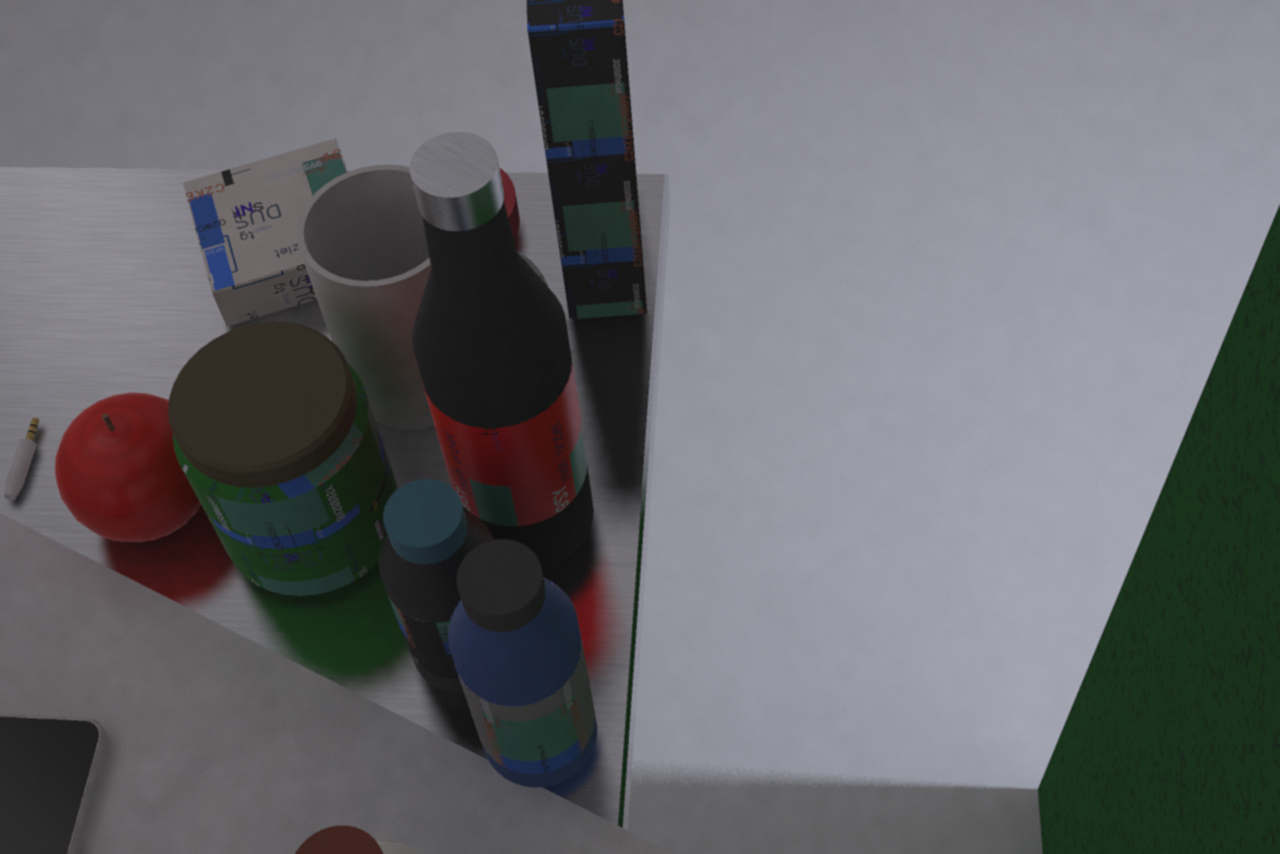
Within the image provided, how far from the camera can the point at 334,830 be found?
50.0 centimetres

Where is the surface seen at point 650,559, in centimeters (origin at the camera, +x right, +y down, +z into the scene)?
(1.1, 14.1, 171.5)

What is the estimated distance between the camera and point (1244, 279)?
1.88 m

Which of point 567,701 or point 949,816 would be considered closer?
point 567,701

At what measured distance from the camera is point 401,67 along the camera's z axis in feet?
7.06

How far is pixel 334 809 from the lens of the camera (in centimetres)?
66.2

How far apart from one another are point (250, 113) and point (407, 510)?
5.339 feet

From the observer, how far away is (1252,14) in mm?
2123

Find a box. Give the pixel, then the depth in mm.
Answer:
[259, 229], 804 mm

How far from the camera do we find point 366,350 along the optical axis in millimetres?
717

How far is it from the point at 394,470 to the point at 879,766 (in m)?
0.94

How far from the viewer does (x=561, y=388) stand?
24.81 inches

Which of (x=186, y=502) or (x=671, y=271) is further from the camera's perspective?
(x=671, y=271)

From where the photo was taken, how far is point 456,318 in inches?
23.12

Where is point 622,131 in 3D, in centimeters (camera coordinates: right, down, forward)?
(-0.7, -12.6, 69.1)

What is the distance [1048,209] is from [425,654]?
57.59 inches

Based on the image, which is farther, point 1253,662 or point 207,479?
point 1253,662

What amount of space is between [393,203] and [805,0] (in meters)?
1.56
